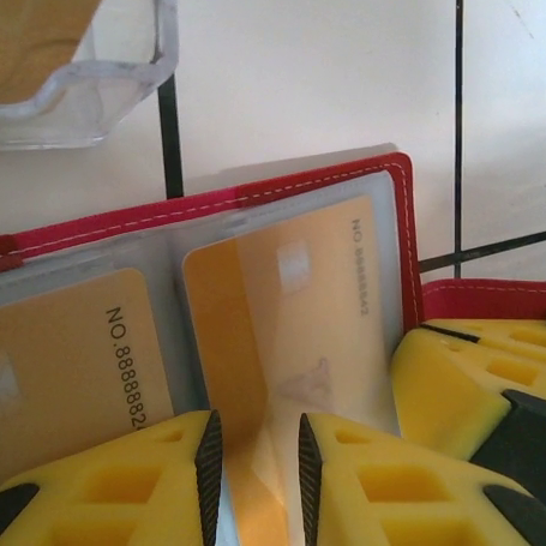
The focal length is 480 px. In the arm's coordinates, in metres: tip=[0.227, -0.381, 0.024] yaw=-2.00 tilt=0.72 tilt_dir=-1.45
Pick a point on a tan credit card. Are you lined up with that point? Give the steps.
Tan credit card: at (285, 299)
Spot straight below the gripper: (244, 424)
Error right in the image ≈ 0.011 m
Error up in the image ≈ 0.025 m
Image right, in the arm's axes = (cos(yaw), sin(yaw)) = (cos(-2.00), sin(-2.00)) = (-0.416, -0.909)
Image up, in the arm's axes = (-sin(yaw), cos(yaw)) = (0.909, -0.416)
Move = error right × image right + error up × image up = 0.011 × (-0.416, -0.909) + 0.025 × (0.909, -0.416) = (0.018, -0.020) m
Goal = tip + move = (0.227, -0.381) + (0.018, -0.020) = (0.245, -0.401) m
Length of the move = √(0.018² + (-0.020)²) = 0.027 m
Lined up (within 0.02 m)? 0.027 ≥ 0.02, so no
